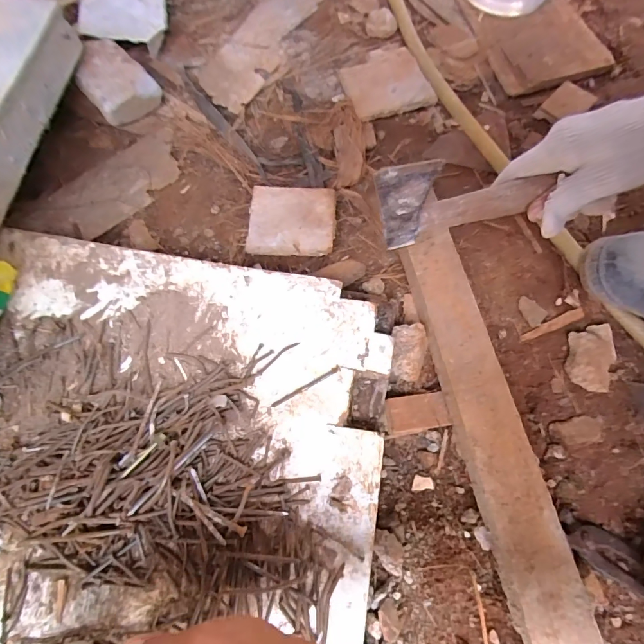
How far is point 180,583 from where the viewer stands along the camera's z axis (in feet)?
1.051

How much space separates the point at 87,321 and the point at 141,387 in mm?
88

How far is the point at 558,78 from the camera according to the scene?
0.524 metres

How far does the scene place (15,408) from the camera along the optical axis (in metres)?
0.347

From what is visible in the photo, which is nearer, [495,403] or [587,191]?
[587,191]

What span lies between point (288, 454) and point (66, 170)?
0.450 metres

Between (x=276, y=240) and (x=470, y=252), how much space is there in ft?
0.784

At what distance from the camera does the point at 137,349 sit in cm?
37.1

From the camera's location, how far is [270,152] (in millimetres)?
513

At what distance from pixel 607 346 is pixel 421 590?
1.029 ft

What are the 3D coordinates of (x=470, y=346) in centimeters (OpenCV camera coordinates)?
(15.2, 2.5, 38.7)

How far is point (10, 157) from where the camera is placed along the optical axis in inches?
15.23

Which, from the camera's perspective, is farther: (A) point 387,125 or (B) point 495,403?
(A) point 387,125

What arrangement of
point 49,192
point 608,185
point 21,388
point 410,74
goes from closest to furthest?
point 608,185, point 21,388, point 49,192, point 410,74

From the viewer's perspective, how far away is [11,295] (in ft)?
1.237

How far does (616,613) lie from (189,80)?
77.4 cm

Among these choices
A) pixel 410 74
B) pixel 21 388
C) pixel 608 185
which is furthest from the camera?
pixel 410 74

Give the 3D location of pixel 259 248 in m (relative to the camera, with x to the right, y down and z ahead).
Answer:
(-0.077, -0.090, 0.462)

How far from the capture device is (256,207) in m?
0.480

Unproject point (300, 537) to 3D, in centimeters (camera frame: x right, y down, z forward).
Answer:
(-1.9, 18.8, 33.0)

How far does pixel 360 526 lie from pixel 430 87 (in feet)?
1.819

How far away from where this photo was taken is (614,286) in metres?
0.394

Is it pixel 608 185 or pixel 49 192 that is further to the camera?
pixel 49 192
